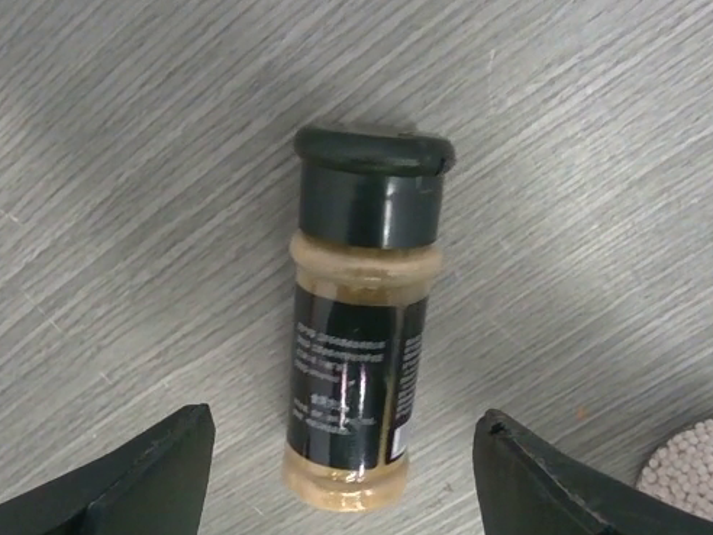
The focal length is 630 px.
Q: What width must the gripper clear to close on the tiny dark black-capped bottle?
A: Around 35 mm
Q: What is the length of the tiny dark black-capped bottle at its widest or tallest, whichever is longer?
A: Around 108 mm
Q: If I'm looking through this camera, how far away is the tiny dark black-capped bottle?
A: Around 157 mm
